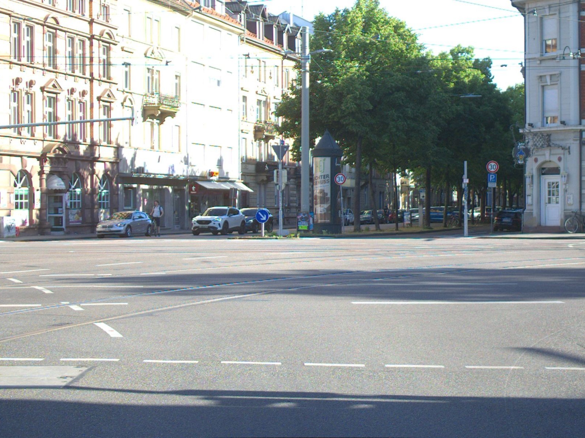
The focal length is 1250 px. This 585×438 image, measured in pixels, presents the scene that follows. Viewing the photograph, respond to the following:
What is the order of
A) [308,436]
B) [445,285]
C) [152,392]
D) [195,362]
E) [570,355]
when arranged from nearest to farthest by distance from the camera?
[308,436] → [152,392] → [195,362] → [570,355] → [445,285]

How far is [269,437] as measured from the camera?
25.4 ft

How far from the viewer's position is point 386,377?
412 inches

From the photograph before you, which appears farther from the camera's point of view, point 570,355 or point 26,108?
point 26,108

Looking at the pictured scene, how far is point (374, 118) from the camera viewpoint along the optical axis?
68527 millimetres

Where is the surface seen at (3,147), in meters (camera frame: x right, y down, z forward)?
(-13.46, -3.32, 58.50)

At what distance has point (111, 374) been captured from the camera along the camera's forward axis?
10.1 m

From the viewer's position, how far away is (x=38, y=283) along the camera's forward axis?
2067 centimetres

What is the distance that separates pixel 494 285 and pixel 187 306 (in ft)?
19.3

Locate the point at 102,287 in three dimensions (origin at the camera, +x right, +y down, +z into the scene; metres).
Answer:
(-2.95, 1.05, 19.50)

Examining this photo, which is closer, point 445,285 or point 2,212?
point 445,285

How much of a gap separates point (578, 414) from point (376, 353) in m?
3.34

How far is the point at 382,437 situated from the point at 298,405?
3.80ft

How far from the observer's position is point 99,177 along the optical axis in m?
73.2

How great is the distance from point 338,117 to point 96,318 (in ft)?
179

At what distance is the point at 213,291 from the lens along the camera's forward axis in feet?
61.5

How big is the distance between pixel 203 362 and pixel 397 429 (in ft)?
10.7

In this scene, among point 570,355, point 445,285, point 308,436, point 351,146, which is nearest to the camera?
point 308,436

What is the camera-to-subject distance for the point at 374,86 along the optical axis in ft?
216

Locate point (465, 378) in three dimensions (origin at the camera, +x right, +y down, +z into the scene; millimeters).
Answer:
(1446, 1326, 10463)

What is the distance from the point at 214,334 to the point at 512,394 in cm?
431

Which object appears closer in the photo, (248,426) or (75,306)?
(248,426)

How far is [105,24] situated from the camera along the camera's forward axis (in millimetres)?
73579
